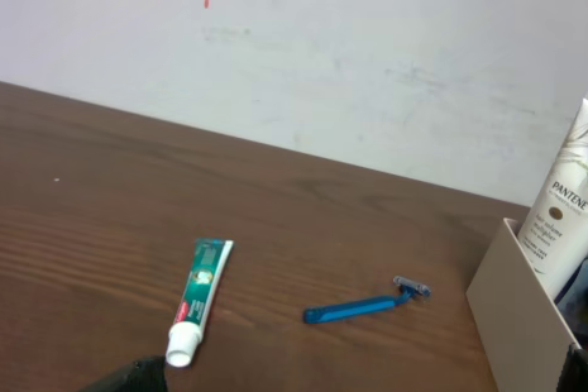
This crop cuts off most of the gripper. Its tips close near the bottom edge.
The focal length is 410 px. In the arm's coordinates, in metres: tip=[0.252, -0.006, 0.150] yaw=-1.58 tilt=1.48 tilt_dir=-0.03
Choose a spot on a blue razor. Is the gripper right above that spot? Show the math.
Blue razor: at (366, 305)
Going straight down, the gripper lands: below the picture
Gap right in the picture ≈ 0.051 m
Gap up in the picture ≈ 0.203 m
Picture right, in the arm's axes = (cos(yaw), sin(yaw)) = (cos(-1.58), sin(-1.58)) = (-0.009, -1.000)
Picture up, in the arm's axes = (-sin(yaw), cos(yaw)) = (1.000, -0.009)
Move = gap right × picture right + gap up × picture up = 0.051 × (-0.009, -1.000) + 0.203 × (1.000, -0.009) = (0.203, -0.053) m
New position = tip + move = (0.252, -0.006) + (0.203, -0.053) = (0.455, -0.059) m
Distance to move = √(0.203² + (-0.053)²) = 0.210 m
Lined up (within 0.02 m)? 0.210 ≥ 0.02, so no
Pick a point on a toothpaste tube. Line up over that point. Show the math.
Toothpaste tube: at (201, 297)
Going straight down, the gripper lands: below the picture
Gap right in the picture ≈ -0.077 m
Gap up in the picture ≈ 0.163 m
Picture right, in the arm's axes = (cos(yaw), sin(yaw)) = (cos(-1.58), sin(-1.58)) = (-0.009, -1.000)
Picture up, in the arm's axes = (-sin(yaw), cos(yaw)) = (1.000, -0.009)
Move = gap right × picture right + gap up × picture up = -0.077 × (-0.009, -1.000) + 0.163 × (1.000, -0.009) = (0.164, 0.076) m
New position = tip + move = (0.252, -0.006) + (0.164, 0.076) = (0.416, 0.070) m
Distance to move = √(0.164² + 0.076²) = 0.181 m
Lined up before the move (within 0.02 m)? 0.181 ≥ 0.02, so no
